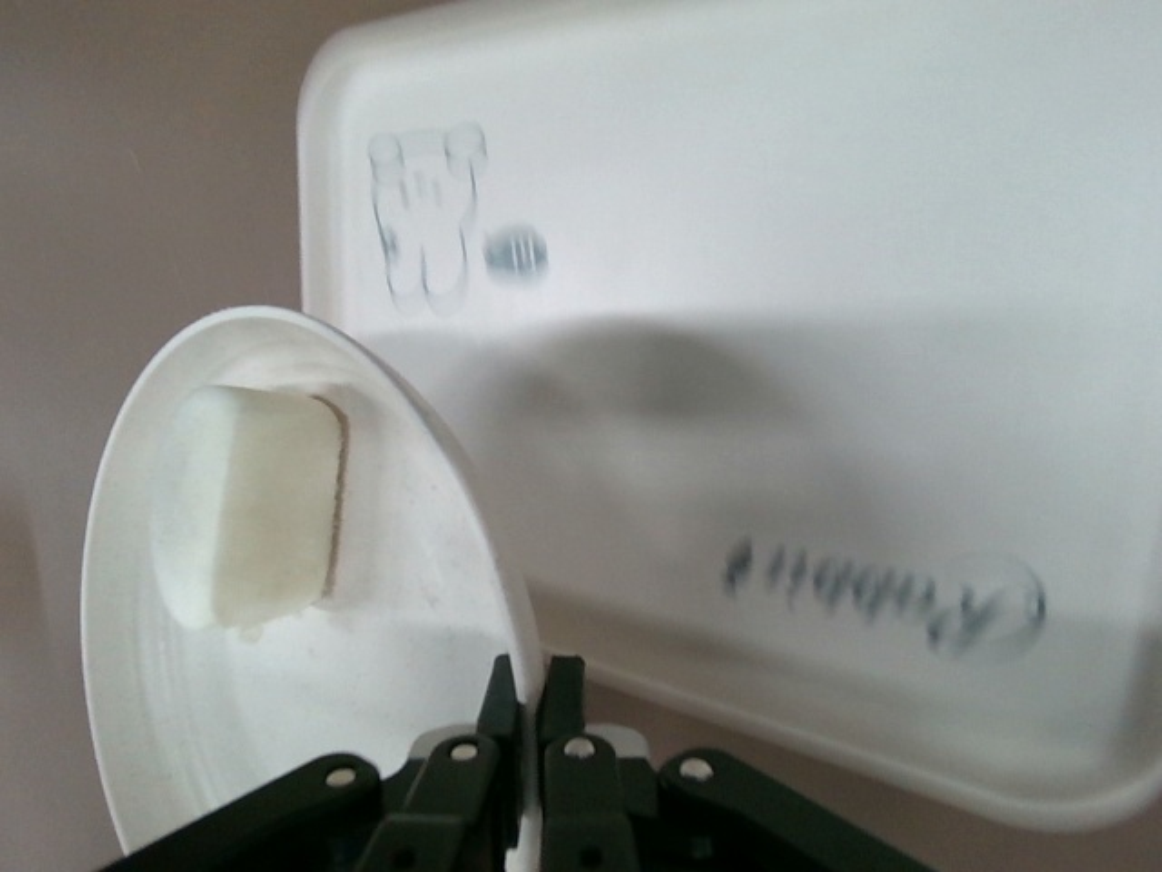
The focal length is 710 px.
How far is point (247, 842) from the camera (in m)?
0.09
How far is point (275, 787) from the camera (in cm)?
10.8
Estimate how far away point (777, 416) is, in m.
0.21
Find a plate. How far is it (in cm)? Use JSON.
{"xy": [273, 729], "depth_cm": 21.9}
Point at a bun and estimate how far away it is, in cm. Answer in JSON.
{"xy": [246, 500], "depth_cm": 18.4}
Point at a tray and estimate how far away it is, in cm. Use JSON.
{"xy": [781, 273], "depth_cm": 20.4}
